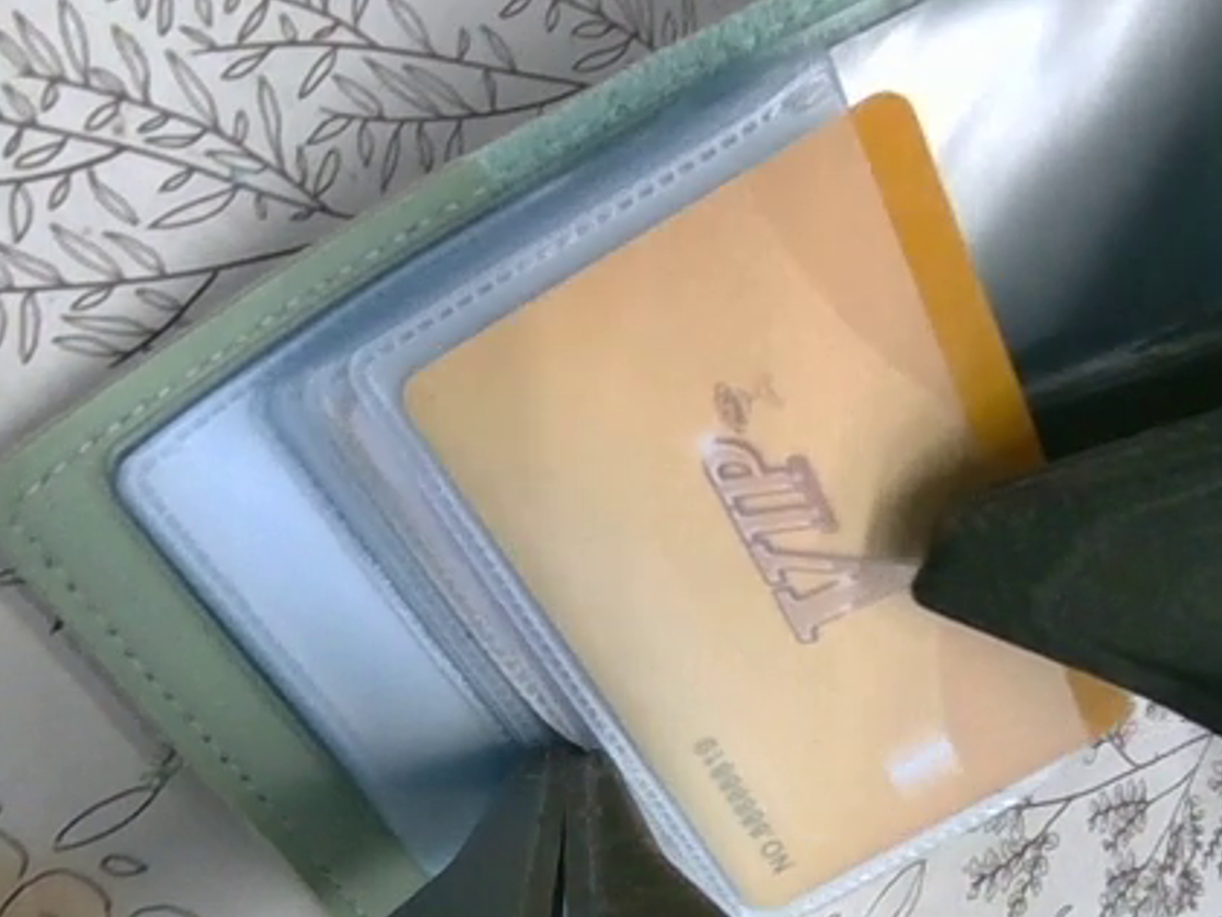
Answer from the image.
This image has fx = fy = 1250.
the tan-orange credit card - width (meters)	0.053
